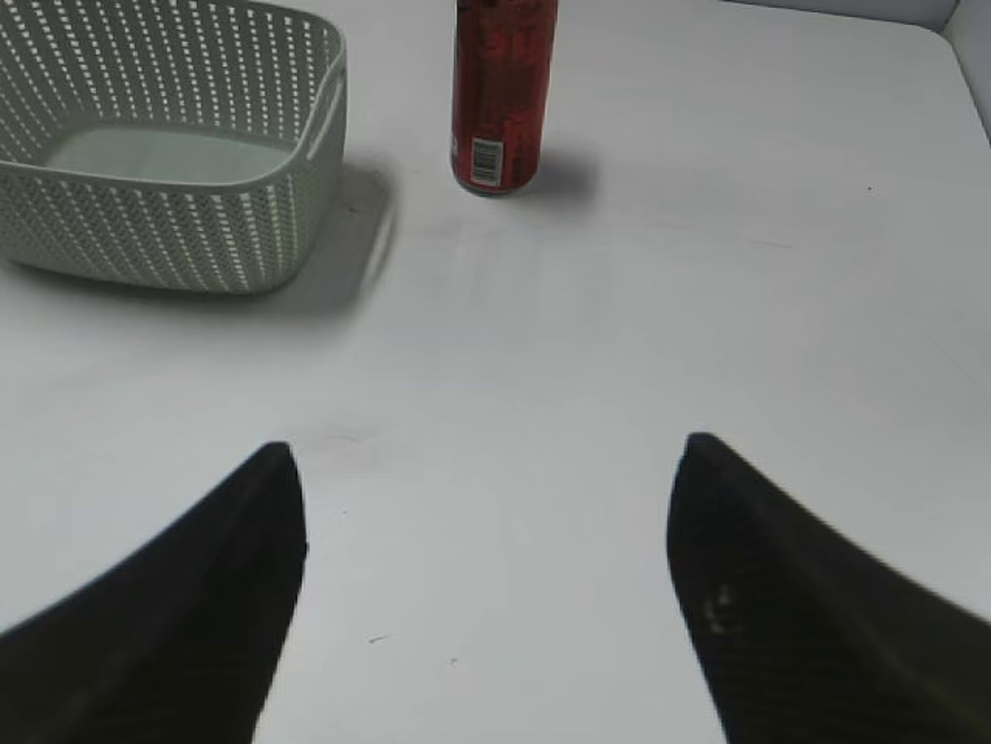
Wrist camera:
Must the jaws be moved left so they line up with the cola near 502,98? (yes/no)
no

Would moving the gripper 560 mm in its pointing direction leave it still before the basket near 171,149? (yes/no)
no

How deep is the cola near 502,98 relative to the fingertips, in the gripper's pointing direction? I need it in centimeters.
For the fingertips to be even with the cola near 502,98, the arm must advance 33.0 cm.

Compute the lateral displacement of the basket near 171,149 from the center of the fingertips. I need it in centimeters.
Measured sideways from the fingers, the position of the basket near 171,149 is 19.2 cm left.

